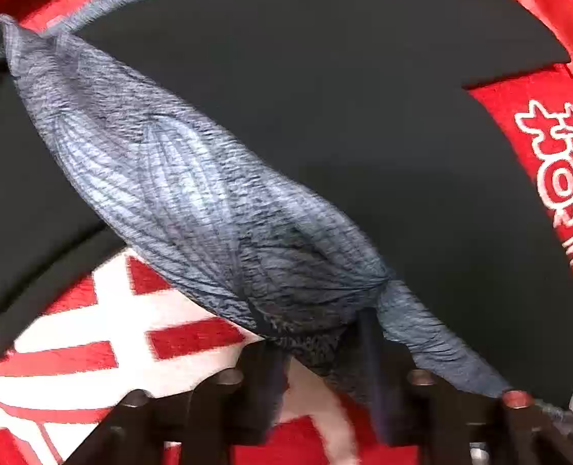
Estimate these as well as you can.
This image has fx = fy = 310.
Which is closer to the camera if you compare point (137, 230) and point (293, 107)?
Point (137, 230) and point (293, 107) differ in depth, and the closer of them is point (137, 230).
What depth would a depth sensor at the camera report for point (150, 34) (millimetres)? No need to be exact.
Point (150, 34) has a depth from the camera of 135 millimeters.
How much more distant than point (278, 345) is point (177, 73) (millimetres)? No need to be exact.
Along the viewing axis, point (177, 73) lies beyond point (278, 345) by 30 millimeters.
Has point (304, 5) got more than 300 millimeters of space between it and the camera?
No
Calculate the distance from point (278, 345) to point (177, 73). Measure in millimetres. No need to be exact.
The direct distance between point (278, 345) and point (177, 73) works out to 131 millimeters.
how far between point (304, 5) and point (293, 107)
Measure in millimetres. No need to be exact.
The real-world distance between point (304, 5) and point (293, 107) is approximately 80 millimeters.
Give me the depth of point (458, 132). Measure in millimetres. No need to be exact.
The scene depth at point (458, 132) is 151 millimeters.
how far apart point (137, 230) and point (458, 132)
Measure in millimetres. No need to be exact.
The vector from point (137, 230) to point (458, 132) has a length of 166 millimeters.
